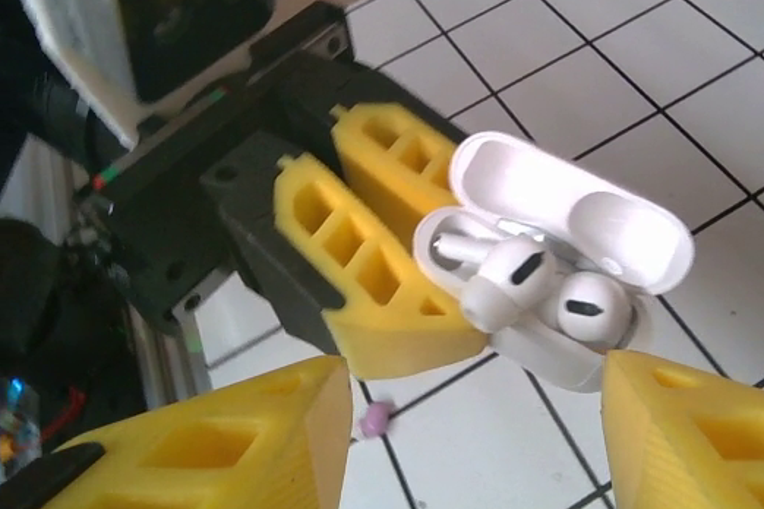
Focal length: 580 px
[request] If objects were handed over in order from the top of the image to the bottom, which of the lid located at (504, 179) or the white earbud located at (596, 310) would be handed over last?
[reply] The white earbud
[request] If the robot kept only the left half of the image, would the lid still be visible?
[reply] No
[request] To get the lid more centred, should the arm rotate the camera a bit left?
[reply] No
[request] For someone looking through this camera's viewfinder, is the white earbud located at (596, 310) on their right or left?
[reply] Right
